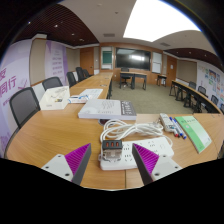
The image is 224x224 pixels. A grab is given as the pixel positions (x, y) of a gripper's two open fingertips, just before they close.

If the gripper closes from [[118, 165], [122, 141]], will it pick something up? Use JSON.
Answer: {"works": true}

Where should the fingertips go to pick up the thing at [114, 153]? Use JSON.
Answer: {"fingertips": [[94, 153], [128, 149]]}

